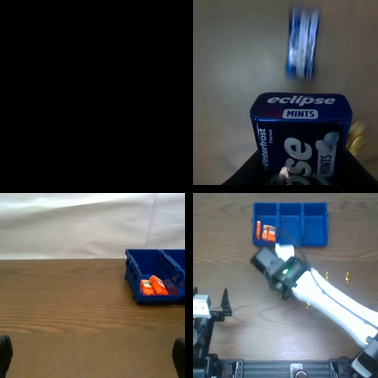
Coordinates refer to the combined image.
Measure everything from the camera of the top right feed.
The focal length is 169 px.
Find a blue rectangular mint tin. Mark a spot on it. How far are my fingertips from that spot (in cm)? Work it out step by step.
Where the fingertips would meet: pixel (307, 145), depth ≈ 9.9 cm
Blue rectangular mint tin: pixel (301, 129), depth ≈ 6.1 cm
Forward = object depth − fingertip depth = 6.1 − 9.9 = -3.8 cm
Right of the fingertips ≈ -0.2 cm
Down from the fingertips ≈ -1.8 cm
Total distance = √(forward² + right² + down²) = √((-3.8)² + (-0.2)² + (-1.8)²) = 4.2 cm
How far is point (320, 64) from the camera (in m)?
0.244
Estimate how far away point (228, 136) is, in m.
0.244
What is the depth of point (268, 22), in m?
0.235
